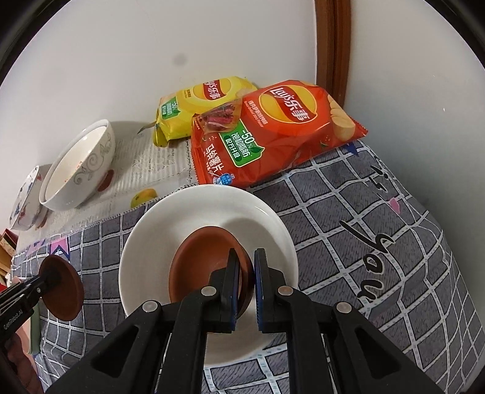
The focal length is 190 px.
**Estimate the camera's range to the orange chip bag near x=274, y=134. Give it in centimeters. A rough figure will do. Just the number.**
17

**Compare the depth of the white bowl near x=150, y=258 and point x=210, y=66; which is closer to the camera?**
white bowl near x=150, y=258

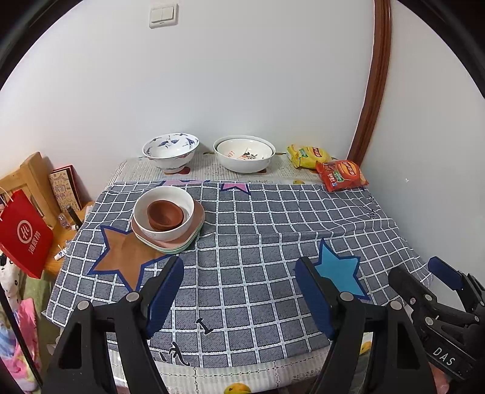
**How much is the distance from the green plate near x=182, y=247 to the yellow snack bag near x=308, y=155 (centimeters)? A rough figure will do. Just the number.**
51

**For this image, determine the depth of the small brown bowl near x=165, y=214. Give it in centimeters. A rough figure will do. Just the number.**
36

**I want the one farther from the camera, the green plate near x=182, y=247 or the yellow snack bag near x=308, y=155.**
yellow snack bag

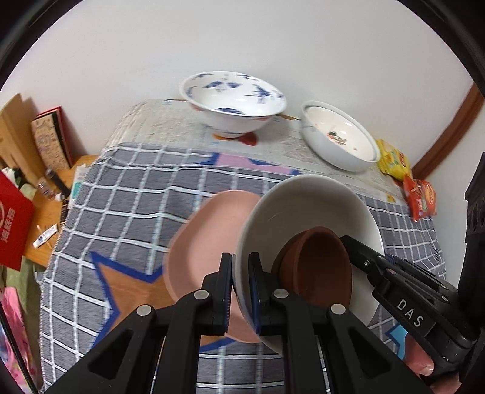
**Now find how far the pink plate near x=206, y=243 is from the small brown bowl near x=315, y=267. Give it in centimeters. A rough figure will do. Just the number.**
12

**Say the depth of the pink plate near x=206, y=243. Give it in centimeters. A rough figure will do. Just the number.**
20

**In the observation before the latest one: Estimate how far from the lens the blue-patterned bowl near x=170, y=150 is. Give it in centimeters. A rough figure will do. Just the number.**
60

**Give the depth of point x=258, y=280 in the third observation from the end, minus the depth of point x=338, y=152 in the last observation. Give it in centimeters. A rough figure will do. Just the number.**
-20

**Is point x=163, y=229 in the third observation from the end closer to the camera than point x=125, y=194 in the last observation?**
Yes

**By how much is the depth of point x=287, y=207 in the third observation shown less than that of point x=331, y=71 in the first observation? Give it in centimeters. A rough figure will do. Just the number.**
19

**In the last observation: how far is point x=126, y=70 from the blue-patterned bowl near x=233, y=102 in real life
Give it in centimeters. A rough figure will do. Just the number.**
27

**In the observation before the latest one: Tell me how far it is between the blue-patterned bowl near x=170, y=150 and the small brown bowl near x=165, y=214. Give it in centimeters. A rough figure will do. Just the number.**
34

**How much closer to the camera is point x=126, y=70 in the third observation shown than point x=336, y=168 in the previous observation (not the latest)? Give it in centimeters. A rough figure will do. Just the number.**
26

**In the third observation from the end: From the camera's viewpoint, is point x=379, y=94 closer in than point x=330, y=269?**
No

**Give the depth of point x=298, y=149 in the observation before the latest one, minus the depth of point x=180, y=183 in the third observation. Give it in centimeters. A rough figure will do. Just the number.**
39

